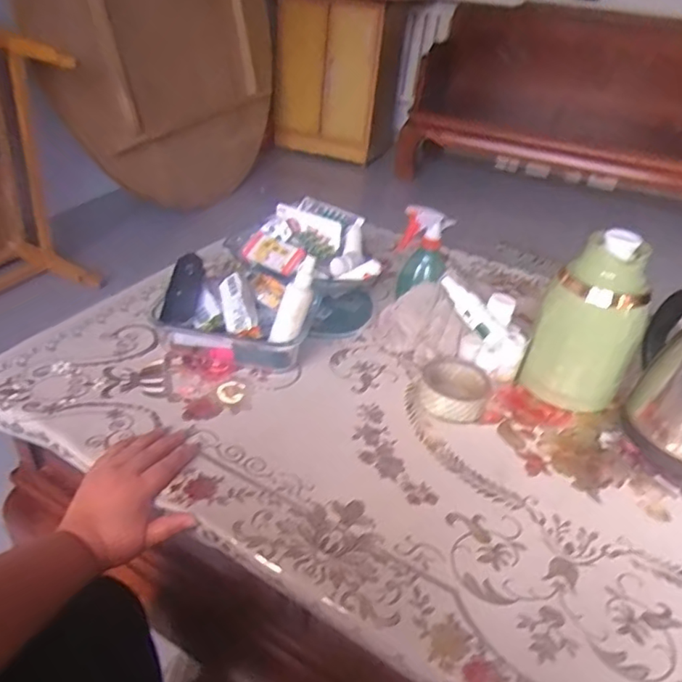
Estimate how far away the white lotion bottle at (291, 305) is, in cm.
72.5
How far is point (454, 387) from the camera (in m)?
0.713
